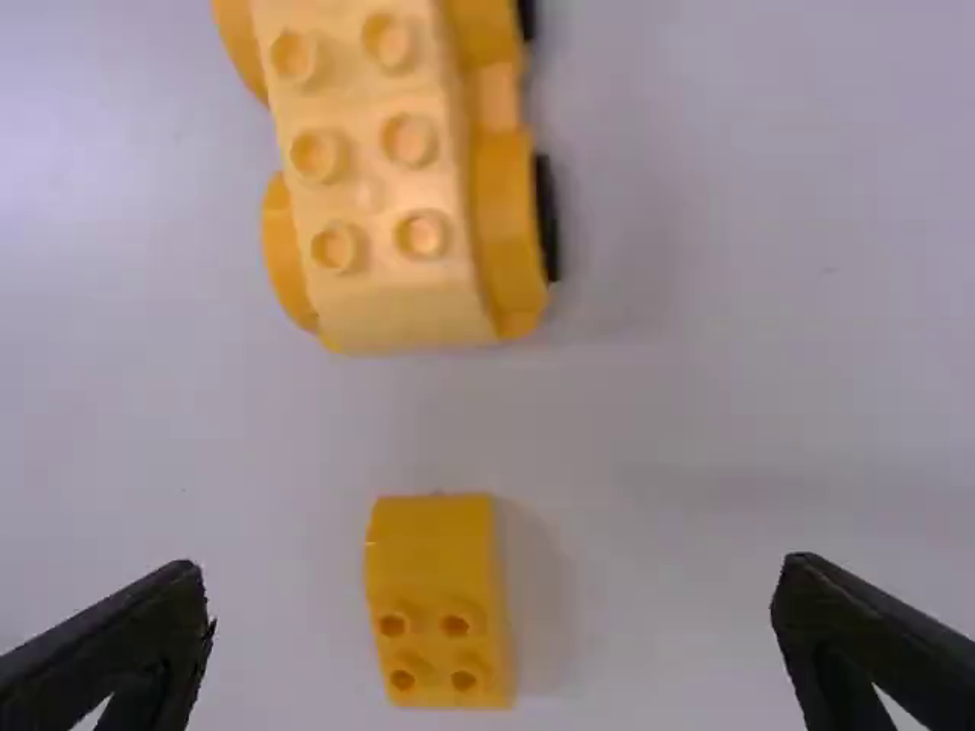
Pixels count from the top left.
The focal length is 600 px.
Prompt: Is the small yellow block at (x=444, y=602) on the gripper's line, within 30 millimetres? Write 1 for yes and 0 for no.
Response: 0

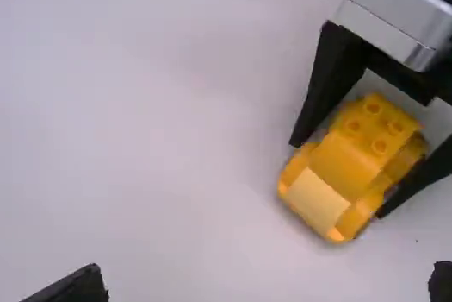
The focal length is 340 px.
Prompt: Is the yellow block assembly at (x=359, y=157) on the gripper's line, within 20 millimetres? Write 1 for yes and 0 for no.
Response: 0

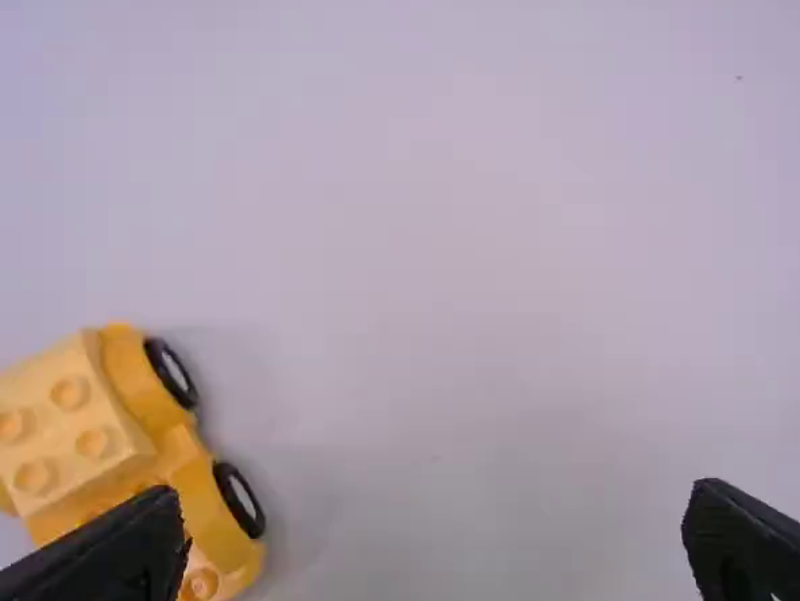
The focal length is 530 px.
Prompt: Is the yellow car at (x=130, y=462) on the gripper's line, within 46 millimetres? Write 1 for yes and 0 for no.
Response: 0

